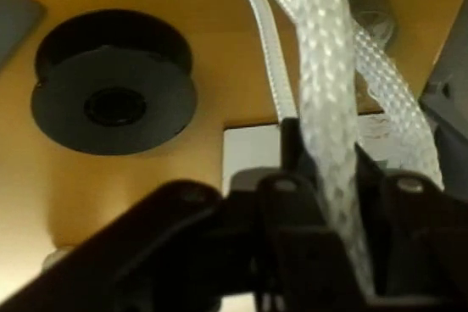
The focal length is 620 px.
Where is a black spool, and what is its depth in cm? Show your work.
Location: (115, 91)
Edge pixels: (38, 82), (192, 82)
Span in the image = 192 - 38 = 154 px
Actual span ≈ 17.5 cm
Distance from the camera = focal length * actual span / span in the image = 620 * 17.5 / 154 = 70.5 cm
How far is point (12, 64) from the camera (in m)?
0.77
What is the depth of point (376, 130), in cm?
92.7
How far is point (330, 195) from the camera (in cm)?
14.3
